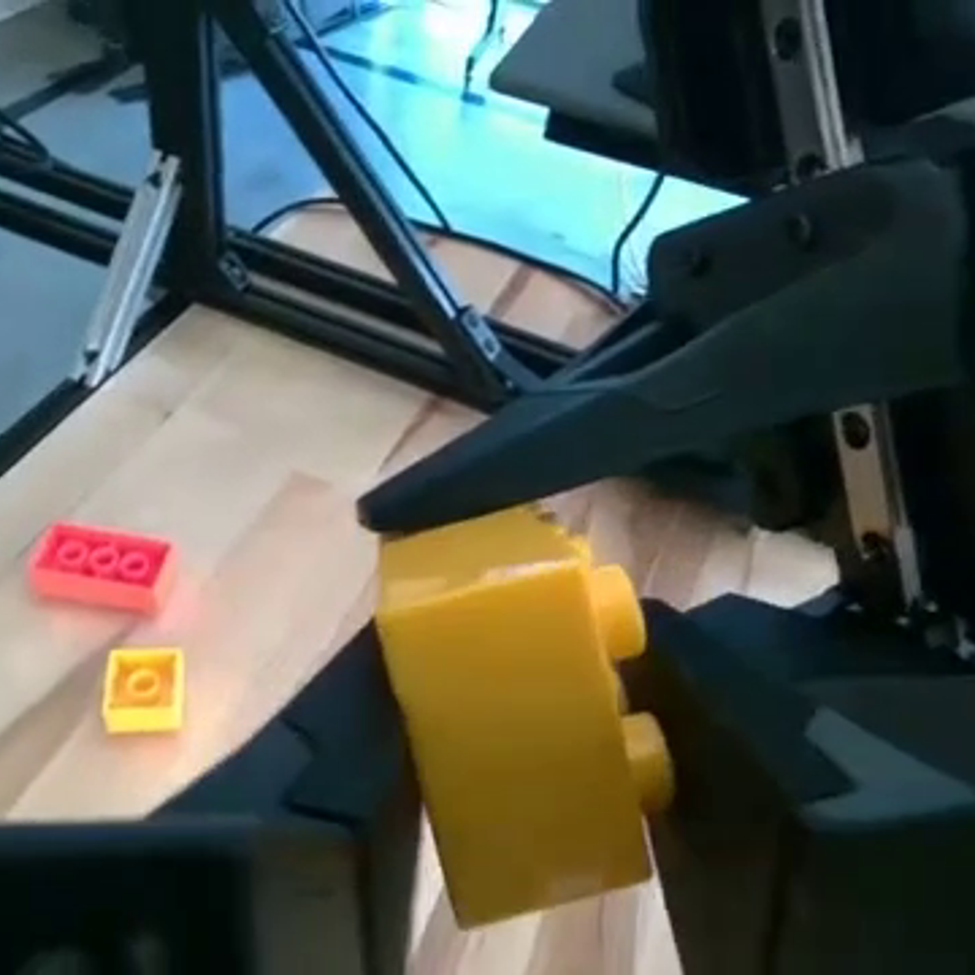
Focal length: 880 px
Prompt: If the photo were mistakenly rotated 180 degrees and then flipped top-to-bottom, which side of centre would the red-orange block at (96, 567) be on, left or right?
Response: right

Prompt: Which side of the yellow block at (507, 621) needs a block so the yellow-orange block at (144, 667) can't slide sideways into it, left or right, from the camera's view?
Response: left

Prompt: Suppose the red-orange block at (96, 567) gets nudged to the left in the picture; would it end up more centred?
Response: no

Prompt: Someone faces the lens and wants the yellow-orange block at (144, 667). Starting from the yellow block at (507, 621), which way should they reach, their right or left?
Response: right

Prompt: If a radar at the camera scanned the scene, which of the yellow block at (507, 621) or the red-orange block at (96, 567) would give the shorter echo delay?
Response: the yellow block

